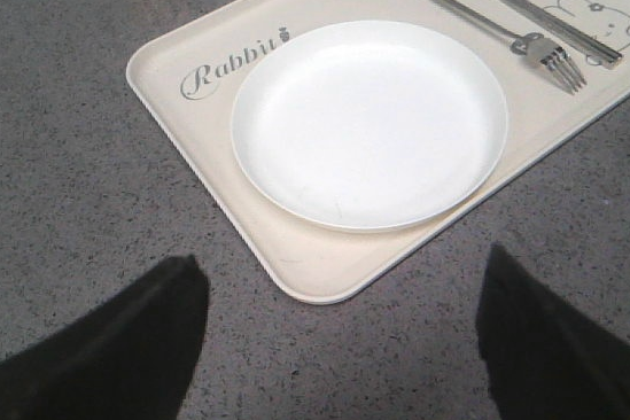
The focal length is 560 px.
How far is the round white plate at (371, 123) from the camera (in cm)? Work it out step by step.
Physical size ≈ 18.1 cm
Edges: (232, 126), (506, 126)
Size in pixels = 506 - 232 = 274 px
Distance = focal length · physical size / size in pixels = 560 · 18.1 / 274 = 37.0 cm
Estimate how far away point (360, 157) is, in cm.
37.4
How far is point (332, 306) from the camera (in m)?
0.317
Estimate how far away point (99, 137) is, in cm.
40.5
